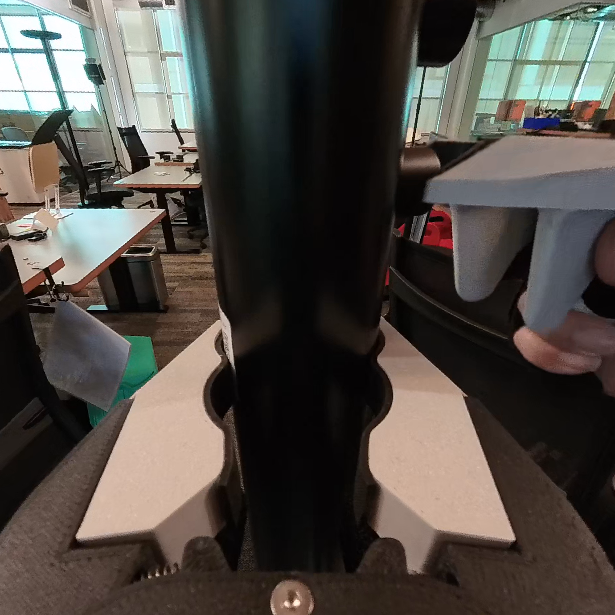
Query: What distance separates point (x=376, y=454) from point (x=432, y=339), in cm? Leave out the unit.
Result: 68.0
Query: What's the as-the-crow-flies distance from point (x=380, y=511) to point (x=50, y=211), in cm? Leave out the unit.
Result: 267.9
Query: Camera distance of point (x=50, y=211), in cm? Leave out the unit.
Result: 218.7
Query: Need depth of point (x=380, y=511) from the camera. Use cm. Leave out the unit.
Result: 6.6
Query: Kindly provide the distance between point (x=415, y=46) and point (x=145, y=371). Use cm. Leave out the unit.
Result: 166.0
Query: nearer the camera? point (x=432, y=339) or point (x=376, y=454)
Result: point (x=376, y=454)
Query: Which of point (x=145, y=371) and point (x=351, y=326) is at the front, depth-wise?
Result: point (x=351, y=326)
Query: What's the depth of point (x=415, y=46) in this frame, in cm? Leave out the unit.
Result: 7.6
